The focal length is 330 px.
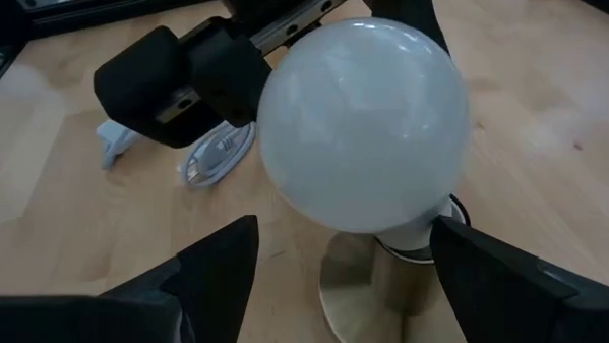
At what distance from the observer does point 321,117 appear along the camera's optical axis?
8.2 cm

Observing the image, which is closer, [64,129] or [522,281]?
[522,281]

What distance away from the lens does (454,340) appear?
0.169 metres

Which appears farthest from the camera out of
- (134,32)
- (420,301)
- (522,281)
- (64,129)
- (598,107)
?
(134,32)

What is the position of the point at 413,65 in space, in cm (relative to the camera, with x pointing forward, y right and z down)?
(8.1, 2.7, -2.6)

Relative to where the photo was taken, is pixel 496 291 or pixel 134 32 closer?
pixel 496 291

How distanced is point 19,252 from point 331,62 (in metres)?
0.290

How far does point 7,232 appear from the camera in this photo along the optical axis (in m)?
0.265

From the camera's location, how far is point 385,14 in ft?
0.519

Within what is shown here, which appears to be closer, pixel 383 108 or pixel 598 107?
pixel 383 108

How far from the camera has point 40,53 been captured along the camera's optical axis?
0.472m

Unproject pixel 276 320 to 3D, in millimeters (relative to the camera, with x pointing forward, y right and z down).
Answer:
(191, -16, 86)

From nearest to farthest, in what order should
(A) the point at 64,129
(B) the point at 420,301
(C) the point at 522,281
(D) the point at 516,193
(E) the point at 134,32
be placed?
(C) the point at 522,281
(B) the point at 420,301
(D) the point at 516,193
(A) the point at 64,129
(E) the point at 134,32

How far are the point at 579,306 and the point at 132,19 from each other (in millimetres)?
596

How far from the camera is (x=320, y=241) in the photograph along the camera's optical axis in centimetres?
22.2

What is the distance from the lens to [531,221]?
0.686 feet

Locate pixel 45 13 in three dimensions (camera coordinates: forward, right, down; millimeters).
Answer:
(504, -390, -237)

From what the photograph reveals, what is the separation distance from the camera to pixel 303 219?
23.6cm

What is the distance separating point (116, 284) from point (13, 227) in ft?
0.399

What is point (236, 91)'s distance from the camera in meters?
0.145

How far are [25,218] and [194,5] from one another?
37.5 cm

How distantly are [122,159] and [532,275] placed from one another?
321mm

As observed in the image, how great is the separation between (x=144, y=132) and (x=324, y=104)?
0.106 meters
